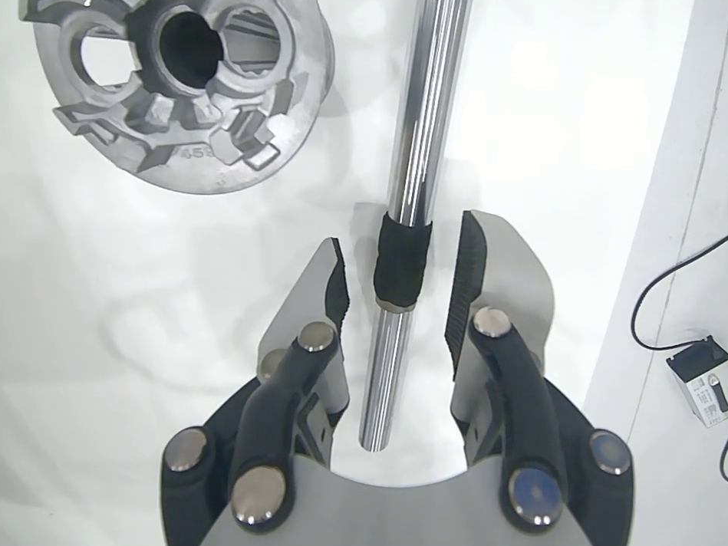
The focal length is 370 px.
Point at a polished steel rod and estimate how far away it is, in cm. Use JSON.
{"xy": [439, 37], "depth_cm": 10.2}
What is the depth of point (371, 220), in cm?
14.6
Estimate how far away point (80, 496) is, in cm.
22.6
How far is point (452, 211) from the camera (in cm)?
14.5
